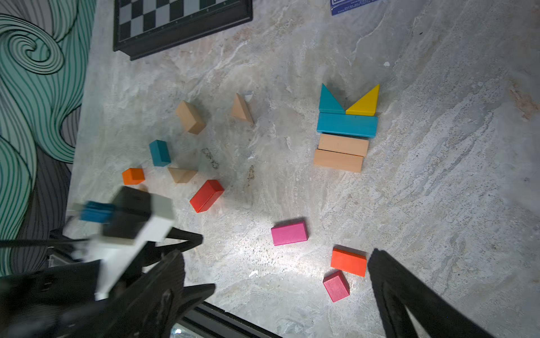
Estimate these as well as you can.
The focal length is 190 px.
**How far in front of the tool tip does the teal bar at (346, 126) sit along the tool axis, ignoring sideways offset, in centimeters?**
24.1 cm

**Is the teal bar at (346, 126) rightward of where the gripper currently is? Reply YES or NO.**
YES

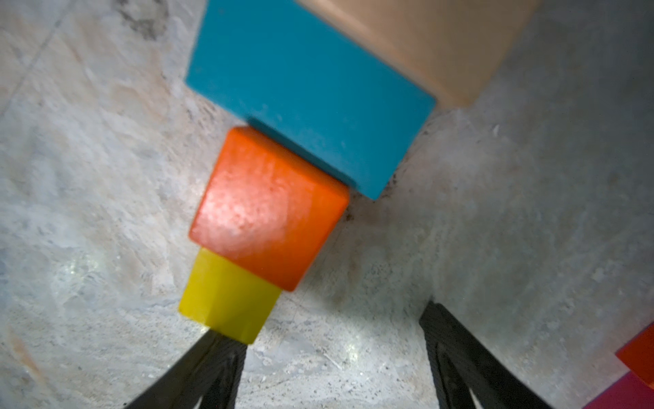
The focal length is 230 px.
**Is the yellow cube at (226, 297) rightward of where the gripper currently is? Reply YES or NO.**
NO

